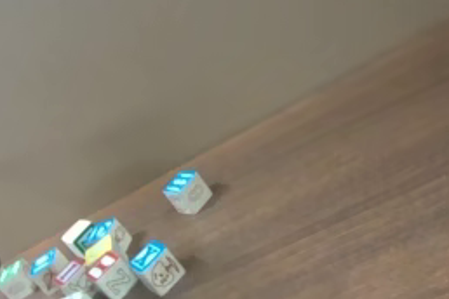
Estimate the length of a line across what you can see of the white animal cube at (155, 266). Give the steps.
True span: about 3.7 cm
Endpoints: (141, 252), (173, 284)
Apparent span = sqrt((173 - 141)^2 + (284 - 252)^2) = 45 px
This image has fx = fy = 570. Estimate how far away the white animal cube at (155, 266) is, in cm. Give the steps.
Depth = focal length * true span / apparent span = 570 * 3.7 / 45 = 46.9 cm
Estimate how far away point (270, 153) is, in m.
0.56
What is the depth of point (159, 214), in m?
0.59
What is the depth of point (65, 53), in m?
0.61
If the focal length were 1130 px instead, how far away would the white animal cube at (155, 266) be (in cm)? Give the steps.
Depth = focal length * true span / apparent span = 1130 * 3.7 / 45 = 92.9 cm
